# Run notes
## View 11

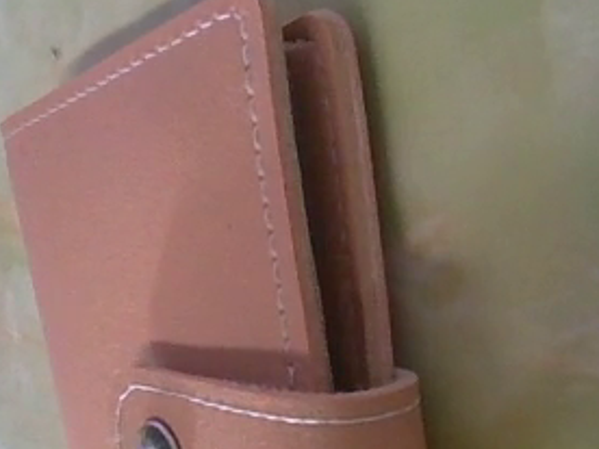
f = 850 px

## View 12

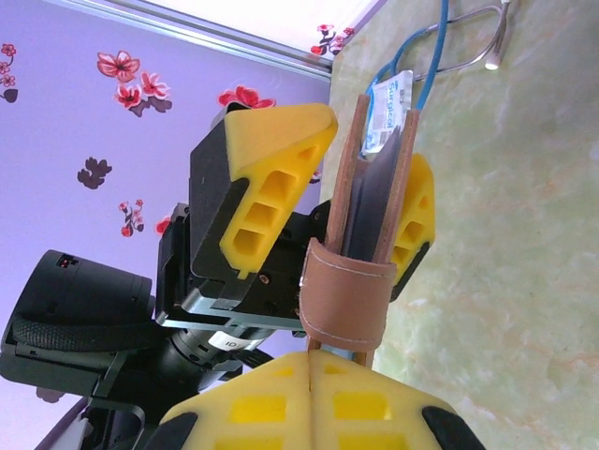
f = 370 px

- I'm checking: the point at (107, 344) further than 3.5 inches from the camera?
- yep
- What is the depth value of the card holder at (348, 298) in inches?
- 3.3 inches
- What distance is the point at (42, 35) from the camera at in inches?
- 24.1 inches
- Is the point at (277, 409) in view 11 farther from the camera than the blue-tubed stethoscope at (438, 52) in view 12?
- nope
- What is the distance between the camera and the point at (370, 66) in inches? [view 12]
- 22.3 inches
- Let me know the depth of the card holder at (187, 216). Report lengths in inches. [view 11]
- 4.1 inches
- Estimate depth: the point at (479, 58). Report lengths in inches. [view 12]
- 13.5 inches
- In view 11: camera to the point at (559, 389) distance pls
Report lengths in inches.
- 3.2 inches
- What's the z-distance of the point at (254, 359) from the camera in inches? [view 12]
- 7.6 inches
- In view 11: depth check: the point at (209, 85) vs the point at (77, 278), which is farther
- the point at (77, 278)
